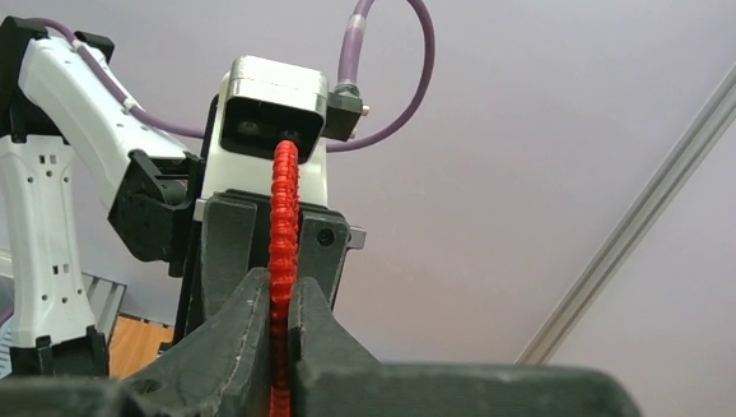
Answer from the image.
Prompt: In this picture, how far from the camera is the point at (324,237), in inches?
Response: Depth: 9.1 in.

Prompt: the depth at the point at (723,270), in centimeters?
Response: Roughly 80.4 cm.

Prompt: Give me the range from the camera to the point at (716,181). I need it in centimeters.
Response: The camera is 86.0 cm from the point at (716,181).

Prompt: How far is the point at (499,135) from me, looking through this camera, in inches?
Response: Depth: 32.7 in.

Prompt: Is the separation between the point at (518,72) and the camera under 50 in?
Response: Yes

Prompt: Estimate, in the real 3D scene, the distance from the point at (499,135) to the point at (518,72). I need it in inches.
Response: Best guess: 3.7 in.

